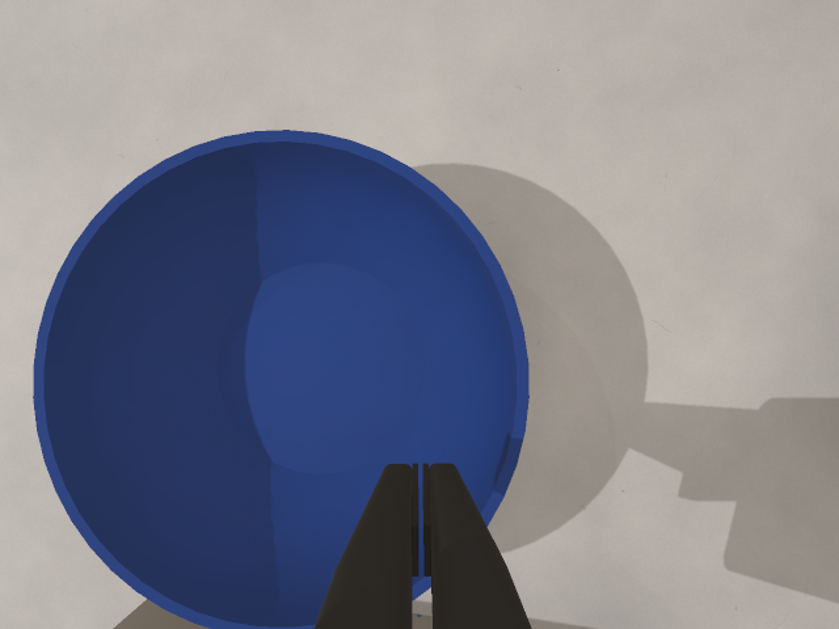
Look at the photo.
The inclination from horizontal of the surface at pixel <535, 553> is 0°.
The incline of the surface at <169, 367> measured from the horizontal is 46°.
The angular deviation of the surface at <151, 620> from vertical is 0°.
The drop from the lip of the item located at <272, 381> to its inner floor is 0.054 m.
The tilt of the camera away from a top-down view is 5°.
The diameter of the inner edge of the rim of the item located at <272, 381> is 0.145 m.
